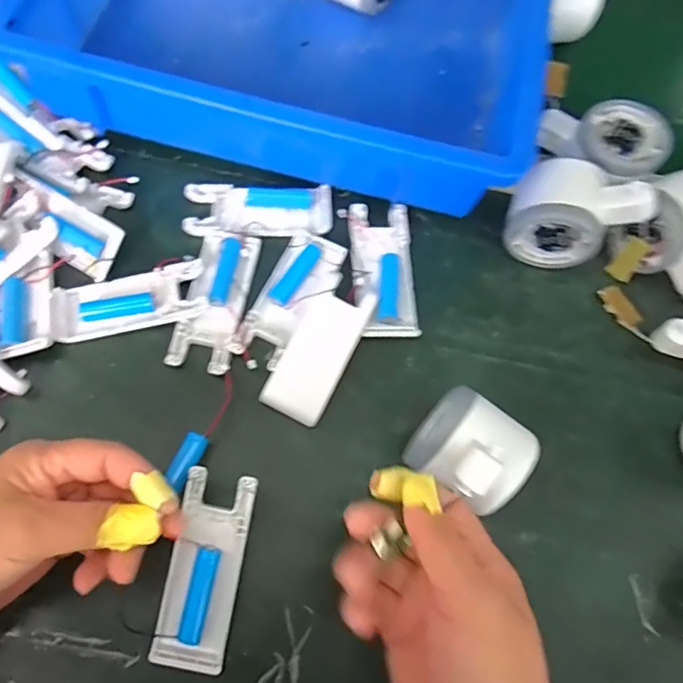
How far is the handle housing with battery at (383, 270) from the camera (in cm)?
37.1
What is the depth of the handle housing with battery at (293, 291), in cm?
36.4
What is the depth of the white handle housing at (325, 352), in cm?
34.9
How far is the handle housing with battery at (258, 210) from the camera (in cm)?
39.0
